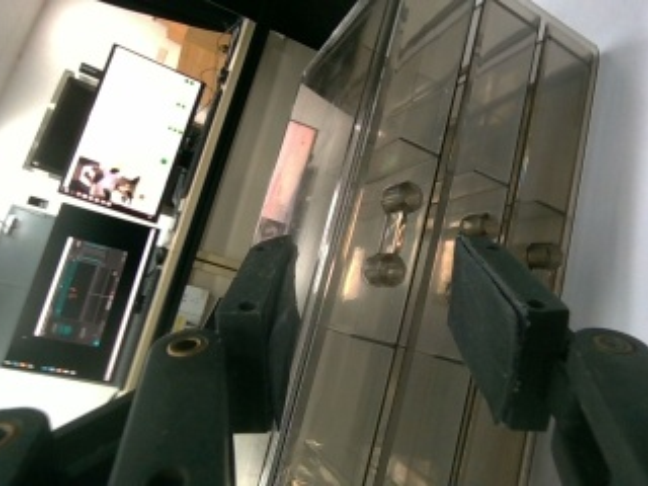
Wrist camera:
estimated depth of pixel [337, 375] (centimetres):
14.5
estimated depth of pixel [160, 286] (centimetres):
117.3
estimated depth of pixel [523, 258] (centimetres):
17.3
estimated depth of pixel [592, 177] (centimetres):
18.3
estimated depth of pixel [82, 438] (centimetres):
6.3
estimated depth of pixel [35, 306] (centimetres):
139.8
